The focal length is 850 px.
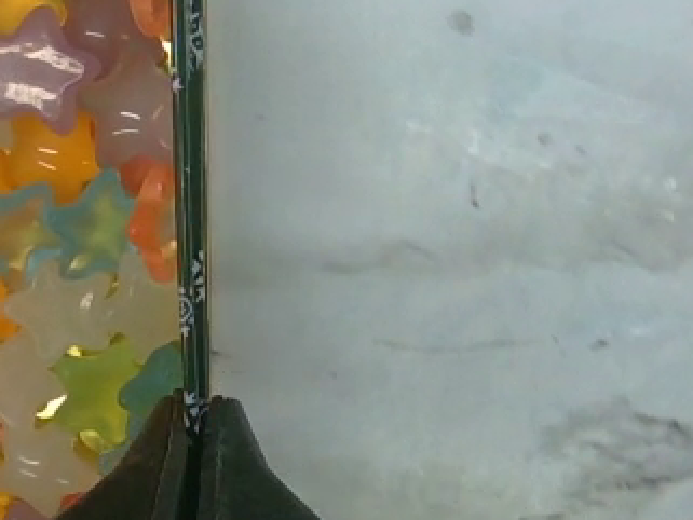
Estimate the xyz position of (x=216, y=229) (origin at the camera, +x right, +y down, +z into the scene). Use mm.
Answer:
(-26, -6, 169)

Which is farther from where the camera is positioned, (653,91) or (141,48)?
(653,91)

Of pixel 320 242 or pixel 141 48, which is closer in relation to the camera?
pixel 141 48

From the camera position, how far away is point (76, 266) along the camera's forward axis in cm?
15.3

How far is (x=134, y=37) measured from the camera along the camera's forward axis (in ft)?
0.48

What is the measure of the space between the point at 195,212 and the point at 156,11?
3.6cm

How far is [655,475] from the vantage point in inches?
7.46

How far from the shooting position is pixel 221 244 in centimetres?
17.0

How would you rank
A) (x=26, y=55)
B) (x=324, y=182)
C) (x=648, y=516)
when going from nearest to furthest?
(x=26, y=55), (x=324, y=182), (x=648, y=516)

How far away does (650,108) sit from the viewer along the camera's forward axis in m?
0.17

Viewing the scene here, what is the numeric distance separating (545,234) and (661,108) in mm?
32

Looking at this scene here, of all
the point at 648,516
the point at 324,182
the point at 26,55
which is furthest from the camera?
the point at 648,516

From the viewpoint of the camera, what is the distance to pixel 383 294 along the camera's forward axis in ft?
0.58

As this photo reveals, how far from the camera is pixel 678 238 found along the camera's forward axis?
0.592 ft

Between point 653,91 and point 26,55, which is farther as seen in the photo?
point 653,91

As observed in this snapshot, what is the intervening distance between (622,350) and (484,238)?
0.126ft

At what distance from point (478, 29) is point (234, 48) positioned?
47 mm

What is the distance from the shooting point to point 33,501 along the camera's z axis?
160 mm

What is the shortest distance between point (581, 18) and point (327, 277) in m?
0.07

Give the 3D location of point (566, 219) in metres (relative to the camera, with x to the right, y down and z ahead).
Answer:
(0.043, -0.008, 0.177)

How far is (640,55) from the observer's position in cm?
17.3

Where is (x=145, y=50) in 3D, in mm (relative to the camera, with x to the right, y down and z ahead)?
(-36, -37, 148)

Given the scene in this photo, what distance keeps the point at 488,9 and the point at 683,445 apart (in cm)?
10.1
